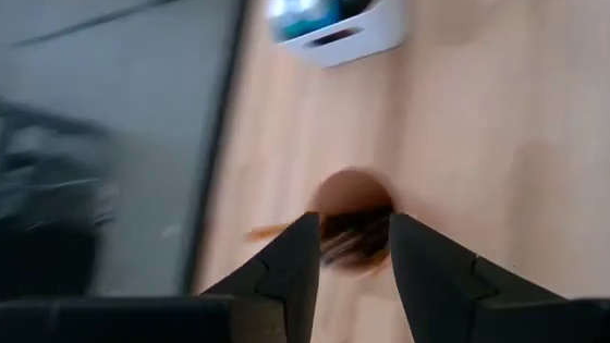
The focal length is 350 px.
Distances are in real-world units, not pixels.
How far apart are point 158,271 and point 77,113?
1621 millimetres

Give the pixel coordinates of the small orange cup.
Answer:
(354, 205)

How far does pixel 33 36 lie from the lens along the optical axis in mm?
3616

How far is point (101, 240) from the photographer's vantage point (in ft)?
7.349

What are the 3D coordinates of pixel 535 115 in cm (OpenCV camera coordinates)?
(20.5, -4.9, 30.0)

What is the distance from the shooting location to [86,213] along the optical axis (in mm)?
2396

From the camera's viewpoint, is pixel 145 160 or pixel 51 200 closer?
pixel 145 160

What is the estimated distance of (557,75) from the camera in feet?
0.971

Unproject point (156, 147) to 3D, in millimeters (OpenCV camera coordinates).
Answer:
(-871, -141, 2117)

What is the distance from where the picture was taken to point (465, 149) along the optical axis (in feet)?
1.080

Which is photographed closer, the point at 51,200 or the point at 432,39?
the point at 432,39

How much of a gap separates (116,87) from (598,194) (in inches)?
110.31

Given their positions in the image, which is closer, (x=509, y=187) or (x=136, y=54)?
(x=509, y=187)

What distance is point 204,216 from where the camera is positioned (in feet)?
1.702

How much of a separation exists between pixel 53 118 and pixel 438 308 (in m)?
3.123

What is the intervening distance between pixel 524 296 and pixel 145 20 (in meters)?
2.877

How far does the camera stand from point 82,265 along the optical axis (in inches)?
83.99

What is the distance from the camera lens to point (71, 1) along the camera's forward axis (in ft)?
10.735
